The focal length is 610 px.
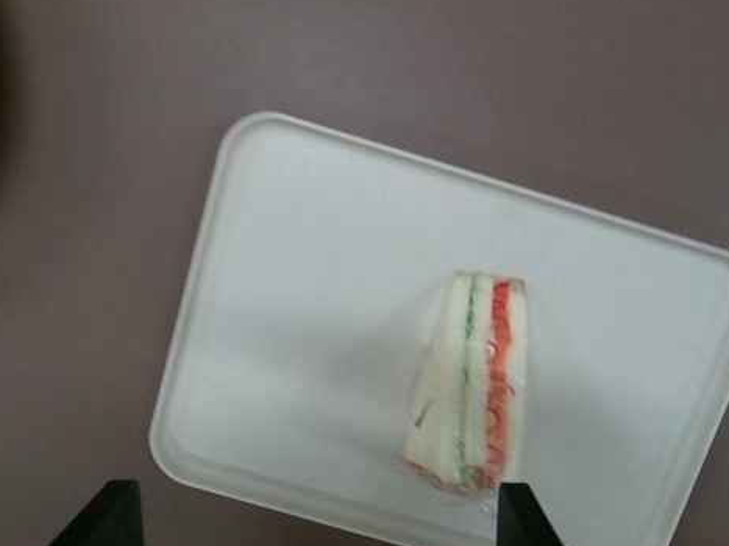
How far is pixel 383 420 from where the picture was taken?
0.424 meters

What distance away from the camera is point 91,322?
1.388 feet

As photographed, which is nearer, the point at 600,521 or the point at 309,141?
the point at 309,141

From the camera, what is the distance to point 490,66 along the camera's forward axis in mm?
394

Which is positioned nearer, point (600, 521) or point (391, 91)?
point (391, 91)

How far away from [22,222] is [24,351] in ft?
0.301

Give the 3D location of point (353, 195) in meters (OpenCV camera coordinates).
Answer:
(-0.007, -0.051, 0.405)

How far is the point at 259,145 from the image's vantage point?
0.403m

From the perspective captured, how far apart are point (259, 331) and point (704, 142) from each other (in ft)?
1.054

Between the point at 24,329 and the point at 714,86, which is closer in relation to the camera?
the point at 714,86

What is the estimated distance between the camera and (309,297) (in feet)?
1.361

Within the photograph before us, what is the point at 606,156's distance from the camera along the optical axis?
1.306 feet

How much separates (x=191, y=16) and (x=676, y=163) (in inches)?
12.99

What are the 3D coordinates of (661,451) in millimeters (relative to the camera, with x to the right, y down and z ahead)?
(210, 127, 420)

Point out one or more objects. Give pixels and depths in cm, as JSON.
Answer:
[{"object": "tray", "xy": [305, 320], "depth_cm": 41.7}, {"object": "sandwich", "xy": [475, 384], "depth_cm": 36.6}]

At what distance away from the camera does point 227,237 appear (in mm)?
411

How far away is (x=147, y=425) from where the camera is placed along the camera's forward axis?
0.432m

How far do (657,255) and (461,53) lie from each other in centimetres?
18.7
